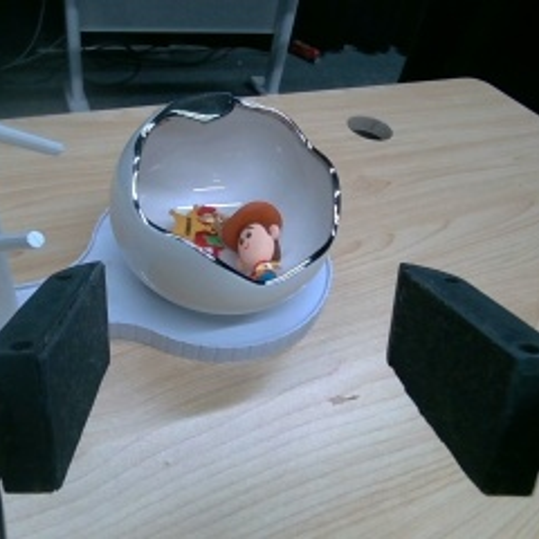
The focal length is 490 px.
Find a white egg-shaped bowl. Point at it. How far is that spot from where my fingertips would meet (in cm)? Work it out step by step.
Where the fingertips would meet: at (246, 302), depth: about 11.4 cm
White egg-shaped bowl: at (218, 153), depth: about 32.8 cm
Forward = object depth - fingertip depth = 32.8 - 11.4 = 21.4 cm
Right of the fingertips: about 0.0 cm
Down from the fingertips: about -8.6 cm
Total distance = sqrt(forward^2 + right^2 + down^2) = sqrt(21.4^2 + 0.0^2 + (-8.6)^2) = 23.1 cm
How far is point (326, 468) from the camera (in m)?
0.259
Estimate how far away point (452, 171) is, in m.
0.482
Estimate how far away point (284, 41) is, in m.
1.755
